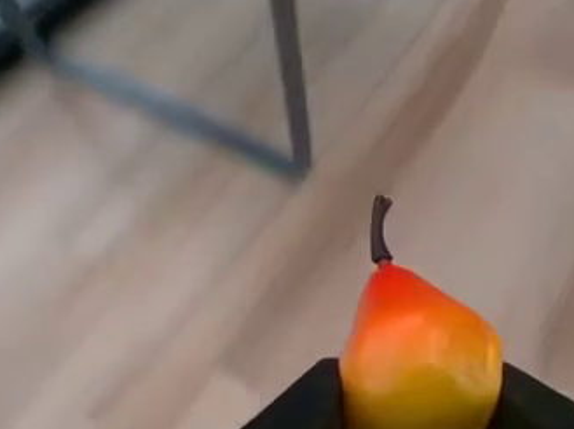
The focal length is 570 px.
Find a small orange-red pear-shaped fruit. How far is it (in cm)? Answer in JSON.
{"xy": [421, 356], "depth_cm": 9.0}
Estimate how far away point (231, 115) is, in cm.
35.8
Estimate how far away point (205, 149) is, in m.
0.346
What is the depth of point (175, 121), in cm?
35.6
